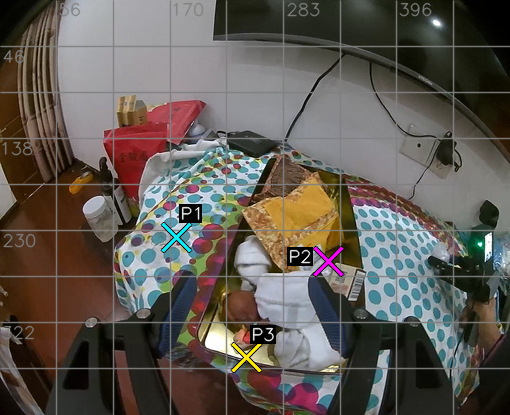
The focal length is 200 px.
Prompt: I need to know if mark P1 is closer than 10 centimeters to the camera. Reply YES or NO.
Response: NO

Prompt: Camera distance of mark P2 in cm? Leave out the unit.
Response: 21.4

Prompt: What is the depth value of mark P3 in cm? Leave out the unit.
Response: 17.1

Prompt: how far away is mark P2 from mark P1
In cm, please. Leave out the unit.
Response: 21.3

